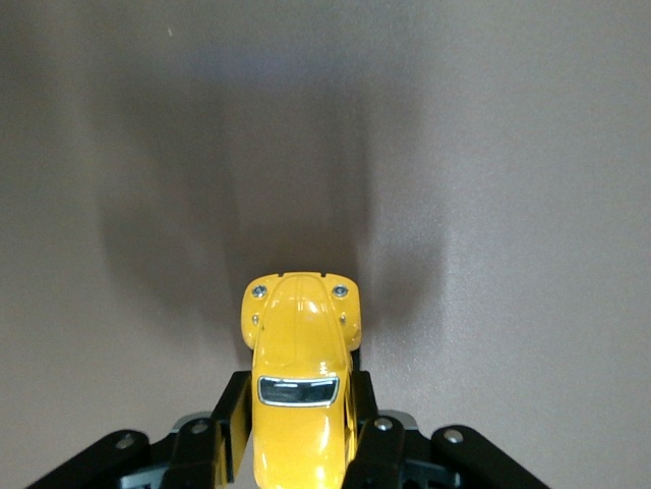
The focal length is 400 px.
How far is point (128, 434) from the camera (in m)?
0.109
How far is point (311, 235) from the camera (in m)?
0.158
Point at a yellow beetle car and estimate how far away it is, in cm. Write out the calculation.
Location: (301, 321)
Endpoints: (252, 380), (349, 380)
Size in pixels = 349 − 252 = 97 px
True size ≈ 3.2 cm
Depth = focal length × true size ÷ size in pixels = 400 × 3.2 ÷ 97 = 13.2 cm
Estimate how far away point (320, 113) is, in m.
0.147
